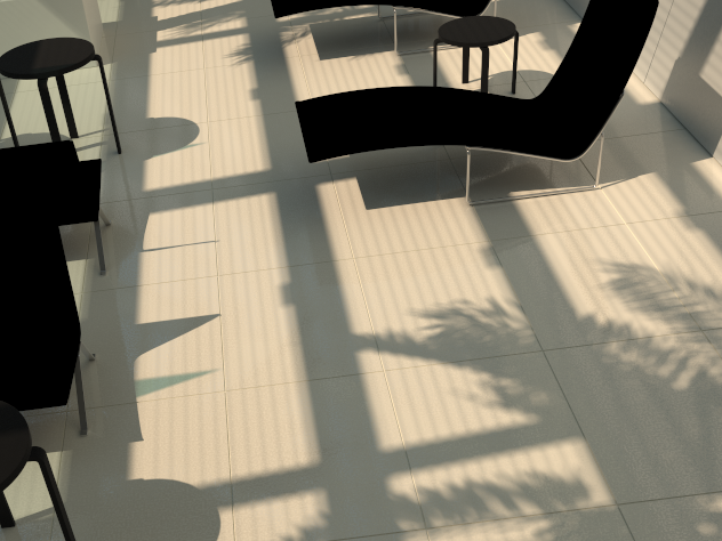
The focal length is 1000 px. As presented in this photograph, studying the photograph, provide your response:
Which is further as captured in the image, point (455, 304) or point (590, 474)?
point (455, 304)

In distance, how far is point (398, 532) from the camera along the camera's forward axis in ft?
13.7

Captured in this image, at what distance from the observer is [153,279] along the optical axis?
6.02 metres

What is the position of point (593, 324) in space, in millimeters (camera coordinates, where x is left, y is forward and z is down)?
(-1218, 5383, 296)

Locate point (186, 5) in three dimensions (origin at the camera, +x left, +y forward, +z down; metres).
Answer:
(1.74, 10.37, -2.60)

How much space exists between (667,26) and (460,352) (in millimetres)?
3654

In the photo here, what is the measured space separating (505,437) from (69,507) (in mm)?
2046

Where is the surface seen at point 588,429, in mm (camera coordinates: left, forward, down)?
(-1059, 4672, 742)

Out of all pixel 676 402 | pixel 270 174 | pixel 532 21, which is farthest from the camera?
pixel 532 21

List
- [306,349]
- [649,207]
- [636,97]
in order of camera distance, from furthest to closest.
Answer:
[636,97] > [649,207] > [306,349]

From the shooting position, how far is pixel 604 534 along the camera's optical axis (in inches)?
162

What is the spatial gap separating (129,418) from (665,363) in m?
2.68

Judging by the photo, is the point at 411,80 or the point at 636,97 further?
the point at 411,80

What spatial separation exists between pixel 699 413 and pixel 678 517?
2.33ft

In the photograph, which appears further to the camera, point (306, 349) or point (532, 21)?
point (532, 21)

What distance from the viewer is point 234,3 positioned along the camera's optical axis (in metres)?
10.3

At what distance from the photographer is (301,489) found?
4407 millimetres

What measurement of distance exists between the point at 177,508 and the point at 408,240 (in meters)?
2.52

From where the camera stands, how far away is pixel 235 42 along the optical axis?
9360 millimetres

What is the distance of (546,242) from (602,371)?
1267 millimetres

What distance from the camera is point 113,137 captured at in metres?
7.80

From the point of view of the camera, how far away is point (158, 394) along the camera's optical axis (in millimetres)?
5050

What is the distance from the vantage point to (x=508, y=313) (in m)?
5.51
